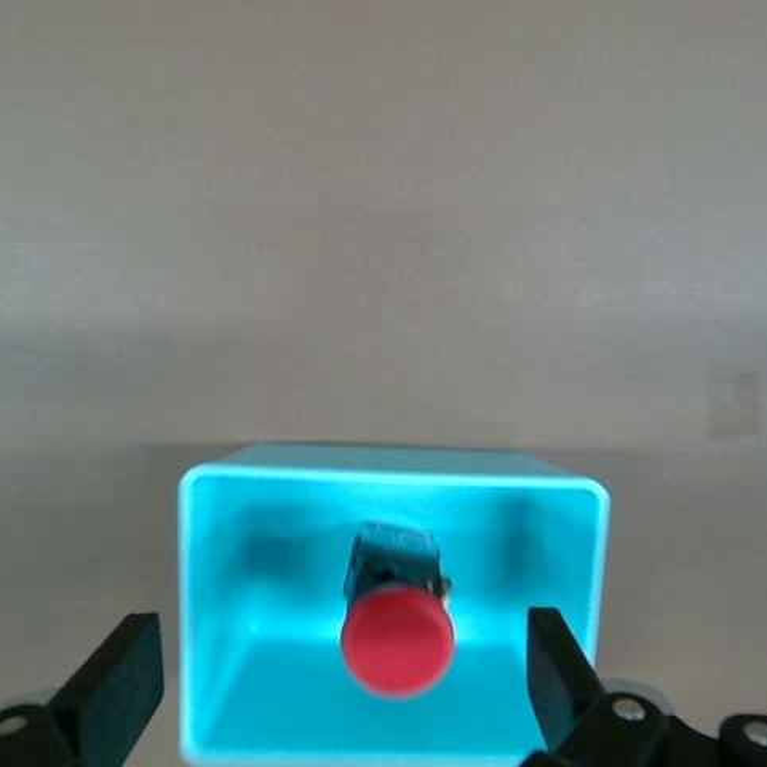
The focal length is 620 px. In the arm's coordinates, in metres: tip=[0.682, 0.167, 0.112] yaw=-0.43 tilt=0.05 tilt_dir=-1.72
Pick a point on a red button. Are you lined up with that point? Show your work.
Red button: pixel (398, 639)
Where the gripper would land: (360, 486)
Gap right in the image ≈ 0.014 m
Gap up in the image ≈ -0.026 m
Image right, in the arm's axes = (cos(yaw), sin(yaw)) = (cos(-0.43), sin(-0.43)) = (0.909, -0.417)
Image up, in the arm's axes = (-sin(yaw), cos(yaw)) = (0.417, 0.909)
Move = gap right × image right + gap up × image up = 0.014 × (0.909, -0.417) + (-0.026) × (0.417, 0.909) = (0.002, -0.029) m
New position = tip + move = (0.682, 0.167) + (0.002, -0.029) = (0.684, 0.138) m
Distance to move = √(0.002² + (-0.029)²) = 0.029 m
Lined up (within 0.02 m)? 0.029 ≥ 0.02, so no
